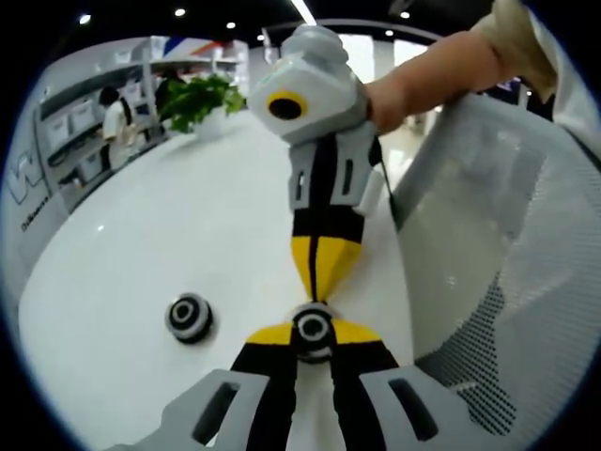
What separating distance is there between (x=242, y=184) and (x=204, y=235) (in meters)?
0.13

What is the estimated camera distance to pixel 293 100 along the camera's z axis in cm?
10.8

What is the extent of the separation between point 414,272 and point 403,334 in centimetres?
8.7

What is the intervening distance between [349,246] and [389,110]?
141 millimetres

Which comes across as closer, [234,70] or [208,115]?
[208,115]

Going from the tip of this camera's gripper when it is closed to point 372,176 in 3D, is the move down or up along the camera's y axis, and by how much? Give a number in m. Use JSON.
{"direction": "up", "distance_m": 0.094}

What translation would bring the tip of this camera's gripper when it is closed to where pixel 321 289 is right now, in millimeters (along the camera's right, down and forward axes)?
(7, -18, 20)

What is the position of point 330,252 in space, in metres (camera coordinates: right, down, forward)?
(0.015, 0.014, 0.130)

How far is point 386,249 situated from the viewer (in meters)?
0.20

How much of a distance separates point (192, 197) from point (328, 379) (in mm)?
340

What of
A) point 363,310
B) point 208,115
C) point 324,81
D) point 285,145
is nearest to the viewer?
point 324,81

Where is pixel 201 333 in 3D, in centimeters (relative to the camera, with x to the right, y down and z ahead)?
(-8.2, 7.9, 12.4)

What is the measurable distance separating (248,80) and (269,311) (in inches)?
193.70

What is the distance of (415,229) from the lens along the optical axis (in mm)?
222

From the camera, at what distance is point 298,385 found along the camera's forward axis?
106 mm

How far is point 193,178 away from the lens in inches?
14.93

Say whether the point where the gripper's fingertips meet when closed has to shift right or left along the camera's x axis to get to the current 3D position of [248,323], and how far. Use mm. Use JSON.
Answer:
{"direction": "left", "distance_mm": 51}

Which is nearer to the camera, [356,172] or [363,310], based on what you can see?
[356,172]

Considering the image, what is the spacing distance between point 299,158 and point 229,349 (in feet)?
0.55

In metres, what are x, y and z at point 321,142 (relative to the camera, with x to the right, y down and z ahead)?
(0.012, -0.072, 0.152)

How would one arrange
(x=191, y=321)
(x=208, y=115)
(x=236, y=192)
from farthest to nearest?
(x=208, y=115)
(x=236, y=192)
(x=191, y=321)

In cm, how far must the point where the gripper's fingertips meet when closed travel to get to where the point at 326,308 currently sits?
2.2

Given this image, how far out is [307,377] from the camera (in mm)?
111

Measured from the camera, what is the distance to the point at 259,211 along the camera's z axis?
0.26 m

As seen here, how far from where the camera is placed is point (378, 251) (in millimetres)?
197

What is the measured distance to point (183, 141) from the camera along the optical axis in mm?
817
